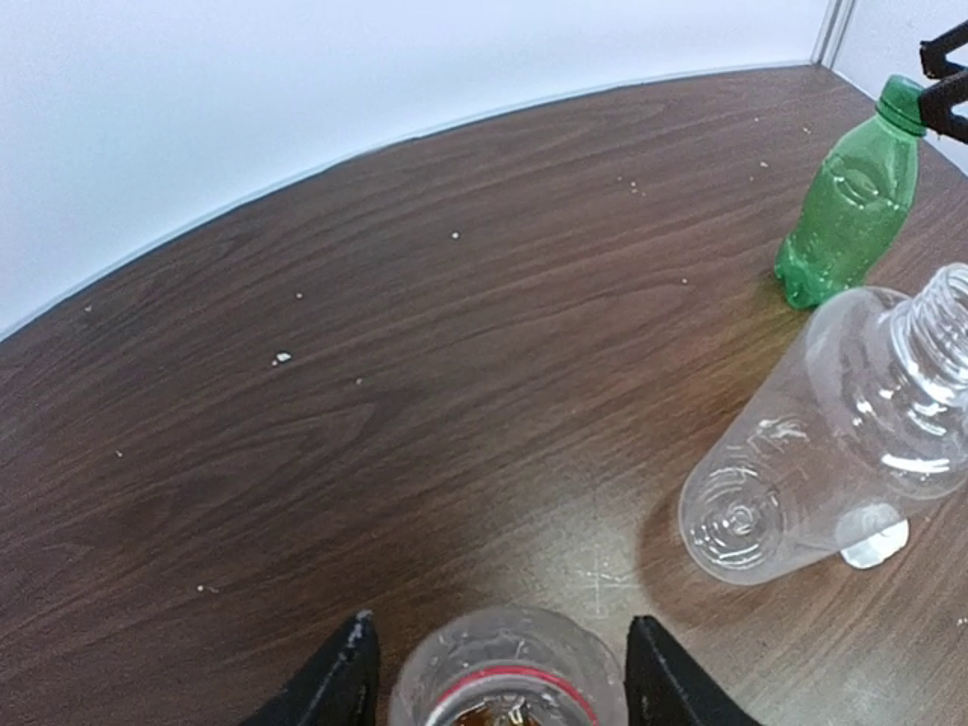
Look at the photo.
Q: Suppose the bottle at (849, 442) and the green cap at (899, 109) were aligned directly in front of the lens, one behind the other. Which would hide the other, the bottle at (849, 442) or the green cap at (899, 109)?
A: the bottle
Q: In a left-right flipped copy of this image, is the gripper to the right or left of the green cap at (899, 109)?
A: right
